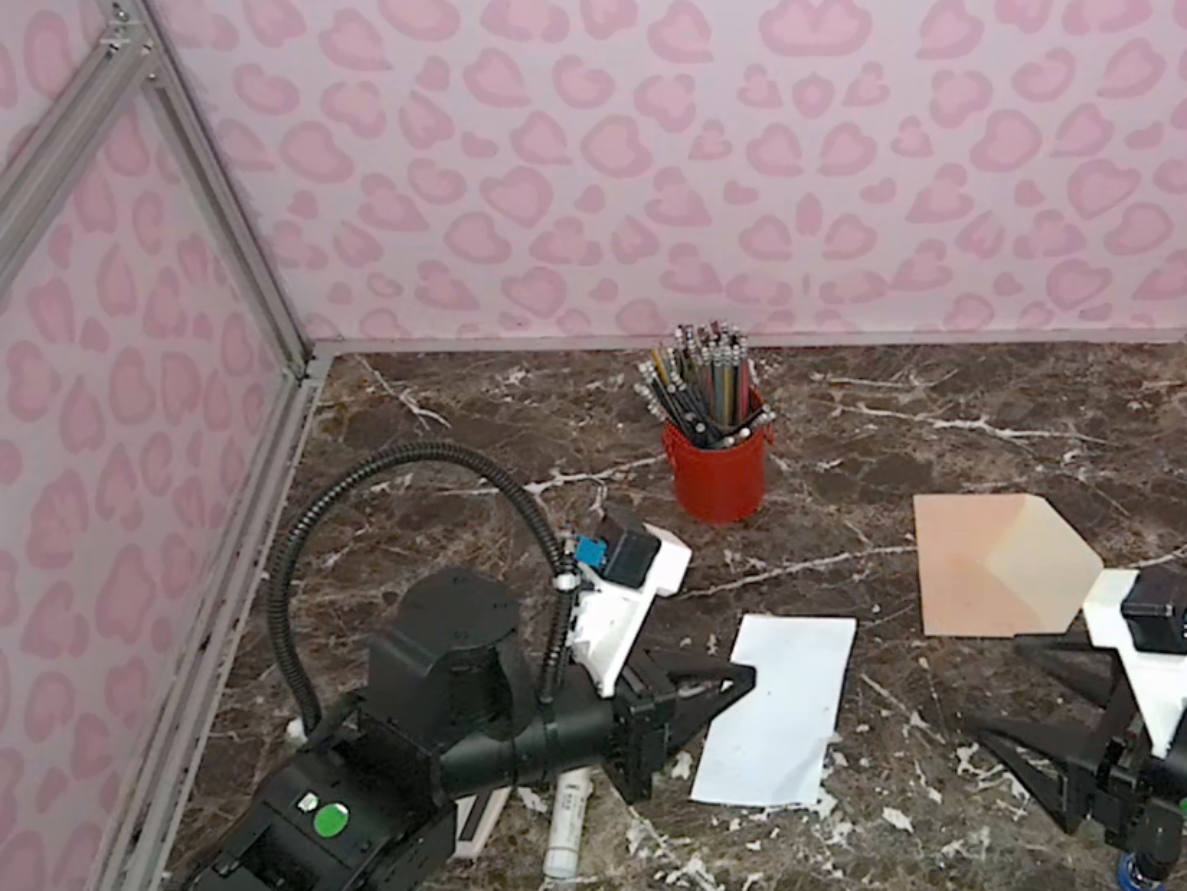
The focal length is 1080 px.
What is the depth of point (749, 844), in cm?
87.6
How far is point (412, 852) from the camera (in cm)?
50.1
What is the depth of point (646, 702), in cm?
56.9
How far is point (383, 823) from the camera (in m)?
0.499
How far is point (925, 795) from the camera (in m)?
0.897
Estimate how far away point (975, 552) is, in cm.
105.5
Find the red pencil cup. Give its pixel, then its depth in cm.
(716, 495), 107.9 cm
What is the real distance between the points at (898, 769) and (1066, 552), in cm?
28.8
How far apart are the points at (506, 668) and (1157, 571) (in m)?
0.728
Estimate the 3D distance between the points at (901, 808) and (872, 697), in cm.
10.1
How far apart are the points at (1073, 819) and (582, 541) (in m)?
0.299
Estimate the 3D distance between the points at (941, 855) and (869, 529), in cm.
31.9
